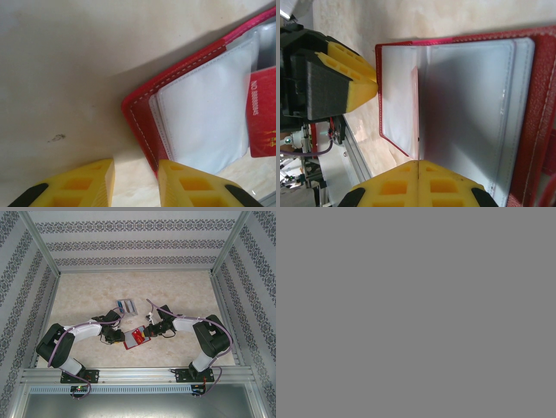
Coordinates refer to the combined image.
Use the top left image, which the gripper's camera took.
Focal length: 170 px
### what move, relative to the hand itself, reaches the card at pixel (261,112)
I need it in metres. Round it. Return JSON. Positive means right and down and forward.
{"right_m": 0.08, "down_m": -0.02, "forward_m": 0.02}

